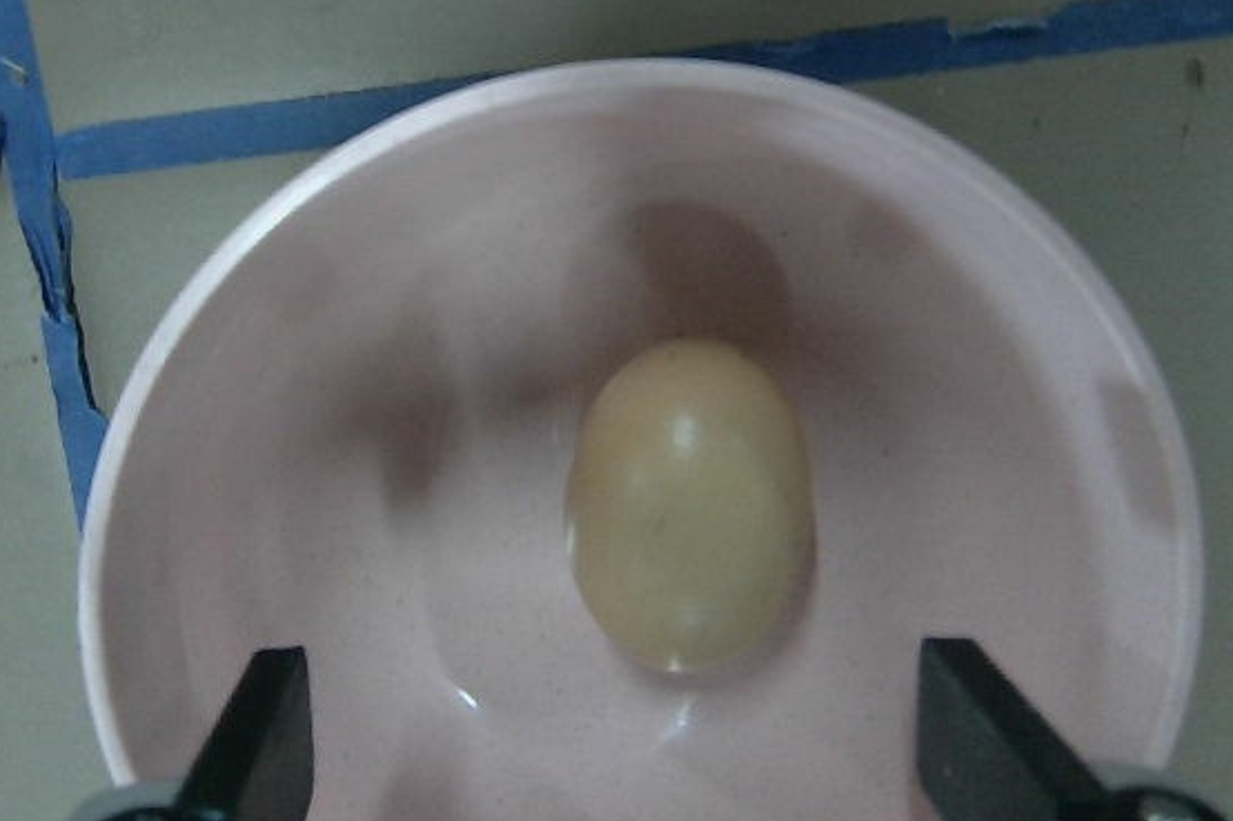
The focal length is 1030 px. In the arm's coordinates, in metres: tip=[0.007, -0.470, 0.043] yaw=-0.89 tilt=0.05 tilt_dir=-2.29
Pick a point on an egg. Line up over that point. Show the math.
Egg: at (693, 508)
Going straight down, the gripper lands at: (599, 629)
Error right in the picture ~ 0.015 m
Error up in the picture ~ 0.024 m
Picture right, in the arm's axes = (cos(yaw), sin(yaw)) = (cos(-0.89), sin(-0.89)) = (0.629, -0.777)
Picture up, in the arm's axes = (-sin(yaw), cos(yaw)) = (0.777, 0.629)
Move = error right * picture right + error up * picture up = 0.015 * (0.629, -0.777) + 0.024 * (0.777, 0.629) = (0.028, 0.003) m
New position = tip + move = (0.007, -0.470) + (0.028, 0.003) = (0.035, -0.467) m
Distance to move = sqrt(0.028**2 + 0.003**2) = 0.028 m
Lined up before the move (within 0.02 m)? 0.028 >= 0.02, so no
